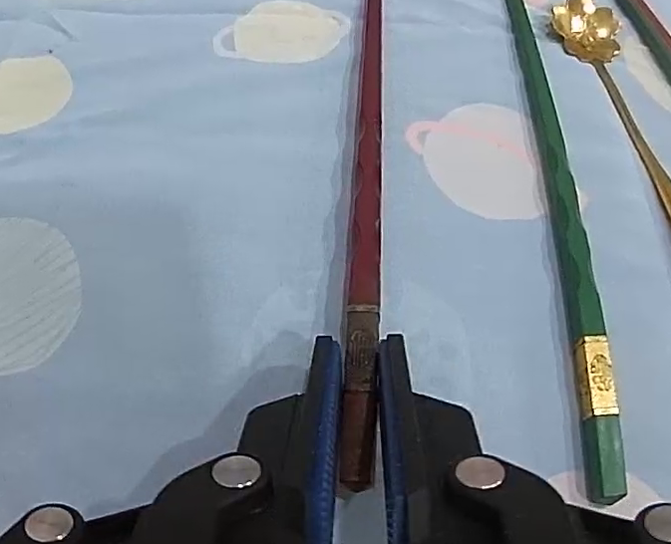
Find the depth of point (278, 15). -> 192 mm
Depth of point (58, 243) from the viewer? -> 148 mm
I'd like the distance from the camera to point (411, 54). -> 186 mm
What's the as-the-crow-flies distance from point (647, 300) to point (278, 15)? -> 146 mm
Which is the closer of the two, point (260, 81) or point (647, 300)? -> point (647, 300)
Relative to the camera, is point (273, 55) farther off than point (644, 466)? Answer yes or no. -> yes
